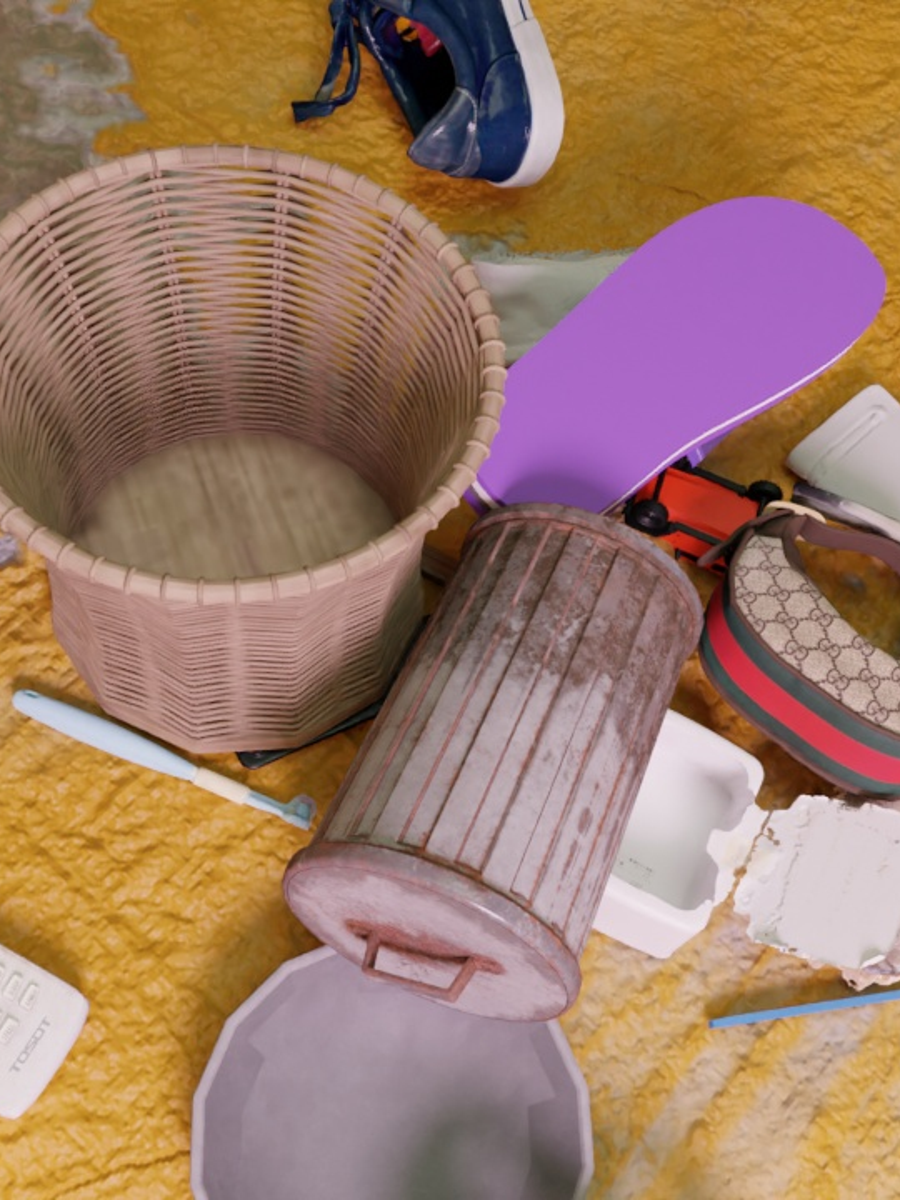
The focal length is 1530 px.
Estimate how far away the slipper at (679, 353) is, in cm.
80.2
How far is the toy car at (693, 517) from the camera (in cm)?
85.7
